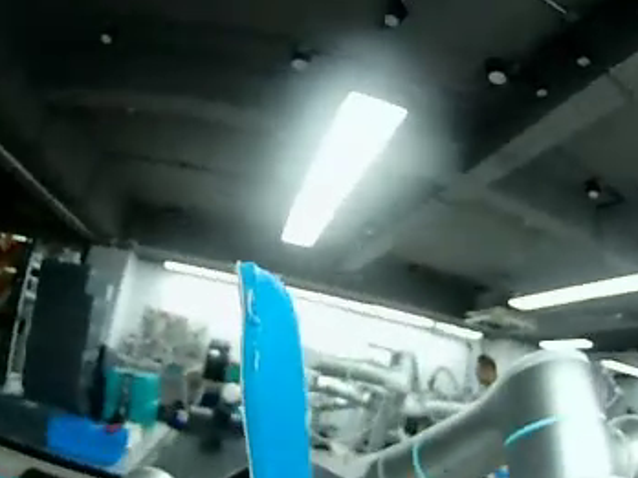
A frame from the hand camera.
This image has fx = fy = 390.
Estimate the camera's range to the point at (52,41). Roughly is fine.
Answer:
244 centimetres
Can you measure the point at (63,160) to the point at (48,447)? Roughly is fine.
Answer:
366 centimetres
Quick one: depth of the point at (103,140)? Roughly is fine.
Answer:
413 centimetres
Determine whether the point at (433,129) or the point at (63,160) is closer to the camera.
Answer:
the point at (433,129)
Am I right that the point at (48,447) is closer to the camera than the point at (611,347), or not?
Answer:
yes
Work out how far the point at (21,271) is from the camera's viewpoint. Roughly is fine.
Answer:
325 centimetres
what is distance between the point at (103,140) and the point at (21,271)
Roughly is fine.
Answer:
185 centimetres
